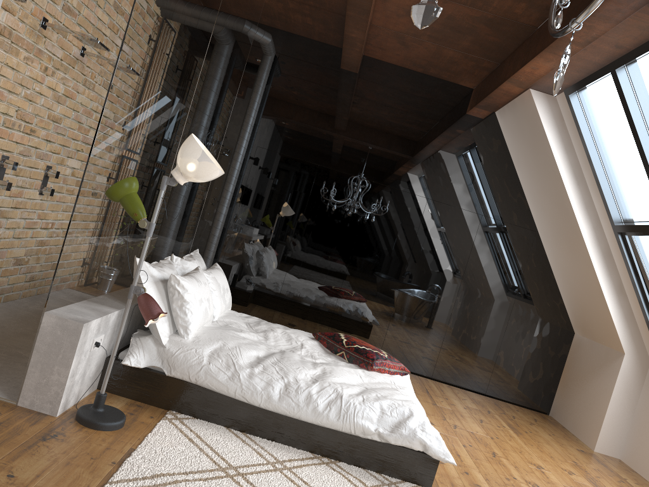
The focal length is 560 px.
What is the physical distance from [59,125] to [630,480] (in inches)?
222

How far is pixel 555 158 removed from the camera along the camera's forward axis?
5.43m

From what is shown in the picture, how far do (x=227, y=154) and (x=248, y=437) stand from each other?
3944 millimetres

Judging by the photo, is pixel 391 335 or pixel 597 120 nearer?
pixel 597 120

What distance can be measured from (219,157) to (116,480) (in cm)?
457

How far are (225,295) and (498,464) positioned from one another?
2.47 m

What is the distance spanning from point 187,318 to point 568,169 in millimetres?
3930

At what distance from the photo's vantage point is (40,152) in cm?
435

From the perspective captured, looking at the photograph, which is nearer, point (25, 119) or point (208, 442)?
point (208, 442)

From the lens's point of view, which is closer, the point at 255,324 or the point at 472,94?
the point at 255,324

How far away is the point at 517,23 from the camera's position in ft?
15.0

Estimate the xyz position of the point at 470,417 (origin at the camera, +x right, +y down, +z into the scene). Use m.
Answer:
(1.39, 1.66, 5.35)

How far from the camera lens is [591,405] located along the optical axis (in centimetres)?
579

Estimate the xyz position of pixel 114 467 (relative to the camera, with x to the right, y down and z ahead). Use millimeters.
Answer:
(-950, 1010, 2541)

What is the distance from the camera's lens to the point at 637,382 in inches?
216

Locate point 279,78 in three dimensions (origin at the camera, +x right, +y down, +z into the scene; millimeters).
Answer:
(-523, -1900, 6493)

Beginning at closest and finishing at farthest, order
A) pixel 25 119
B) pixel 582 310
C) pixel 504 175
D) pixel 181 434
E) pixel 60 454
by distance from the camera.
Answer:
pixel 60 454 < pixel 181 434 < pixel 25 119 < pixel 582 310 < pixel 504 175

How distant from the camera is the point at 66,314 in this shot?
2900mm

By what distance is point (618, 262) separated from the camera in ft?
17.7

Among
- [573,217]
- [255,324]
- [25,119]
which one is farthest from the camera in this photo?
[573,217]

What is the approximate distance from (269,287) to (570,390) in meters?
3.59

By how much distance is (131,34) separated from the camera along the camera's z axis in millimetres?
2858

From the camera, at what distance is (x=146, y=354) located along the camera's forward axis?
3.34 meters
